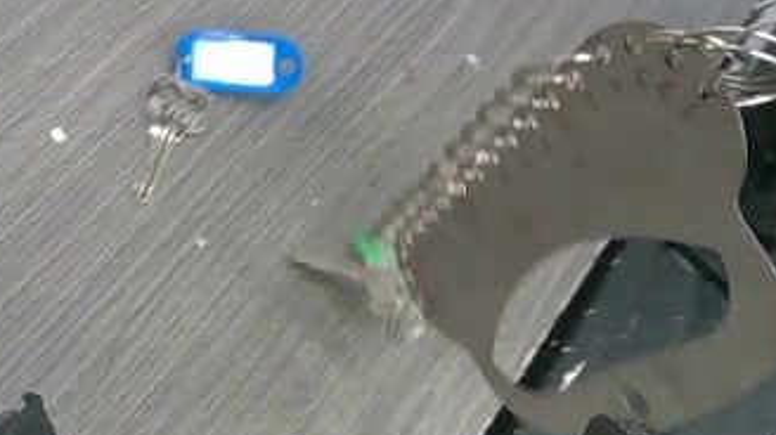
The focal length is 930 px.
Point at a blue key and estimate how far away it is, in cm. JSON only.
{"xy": [214, 60], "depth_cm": 34.5}
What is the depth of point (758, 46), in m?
0.16
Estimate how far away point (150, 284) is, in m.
0.32
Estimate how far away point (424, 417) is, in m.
0.34
